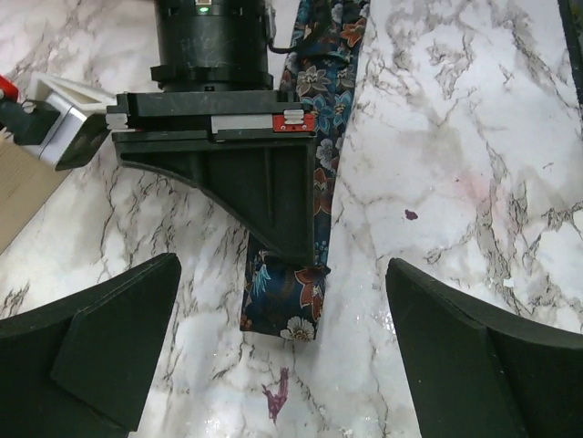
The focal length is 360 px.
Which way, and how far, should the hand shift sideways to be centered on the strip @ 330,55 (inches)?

Should be 1.4 in right.

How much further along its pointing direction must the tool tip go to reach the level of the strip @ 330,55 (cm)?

About 21.0 cm along the axis.

